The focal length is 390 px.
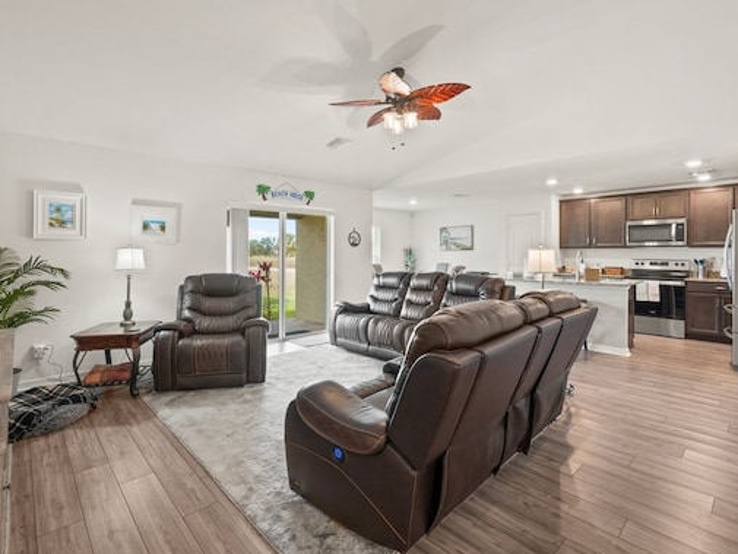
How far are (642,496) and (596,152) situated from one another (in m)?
3.62

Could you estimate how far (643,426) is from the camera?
9.97ft

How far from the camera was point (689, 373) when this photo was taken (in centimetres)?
434

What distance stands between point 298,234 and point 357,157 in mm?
1518

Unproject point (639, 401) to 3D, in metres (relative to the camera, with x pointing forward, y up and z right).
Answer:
(3.53, -1.06, 2.31)

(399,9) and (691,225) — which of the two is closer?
(399,9)

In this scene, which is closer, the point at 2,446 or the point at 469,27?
the point at 2,446

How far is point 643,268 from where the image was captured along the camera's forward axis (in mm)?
6724

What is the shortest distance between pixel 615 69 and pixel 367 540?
4.41 metres

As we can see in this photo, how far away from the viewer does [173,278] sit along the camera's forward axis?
181 inches

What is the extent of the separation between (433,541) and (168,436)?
74.7 inches

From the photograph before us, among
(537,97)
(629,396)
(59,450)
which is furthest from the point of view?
(537,97)

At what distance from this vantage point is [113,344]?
3.35m

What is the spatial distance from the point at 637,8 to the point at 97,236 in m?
5.26

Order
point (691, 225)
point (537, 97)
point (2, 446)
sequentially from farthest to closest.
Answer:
point (691, 225)
point (537, 97)
point (2, 446)

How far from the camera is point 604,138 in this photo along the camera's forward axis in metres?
4.39

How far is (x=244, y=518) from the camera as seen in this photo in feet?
6.22

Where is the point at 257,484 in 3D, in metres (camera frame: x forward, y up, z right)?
(2.16, -1.14, -0.62)

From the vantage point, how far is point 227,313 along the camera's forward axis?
4076 mm

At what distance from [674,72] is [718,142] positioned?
102 centimetres

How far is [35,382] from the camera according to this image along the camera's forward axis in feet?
12.0

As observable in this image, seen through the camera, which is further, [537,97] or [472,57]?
[537,97]

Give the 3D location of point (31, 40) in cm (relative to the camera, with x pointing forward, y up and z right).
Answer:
(247, 160, -229)
